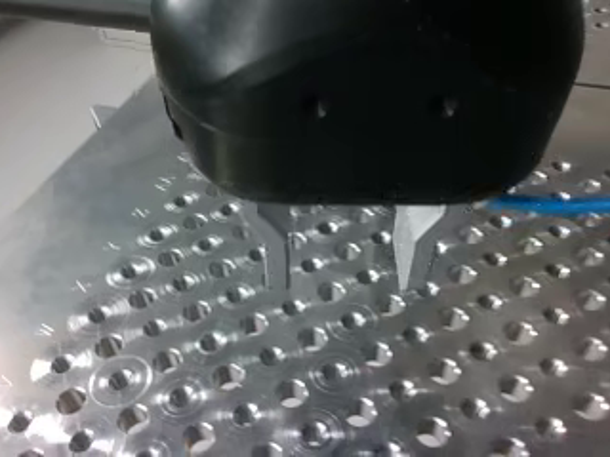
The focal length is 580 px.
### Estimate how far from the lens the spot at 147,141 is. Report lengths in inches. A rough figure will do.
10in

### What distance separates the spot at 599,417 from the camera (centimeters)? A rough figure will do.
16cm

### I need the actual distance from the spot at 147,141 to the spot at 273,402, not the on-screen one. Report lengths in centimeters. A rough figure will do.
15cm

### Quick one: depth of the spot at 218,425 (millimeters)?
163mm

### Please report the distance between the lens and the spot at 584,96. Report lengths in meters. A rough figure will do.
0.28m

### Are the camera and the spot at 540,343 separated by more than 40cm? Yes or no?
no

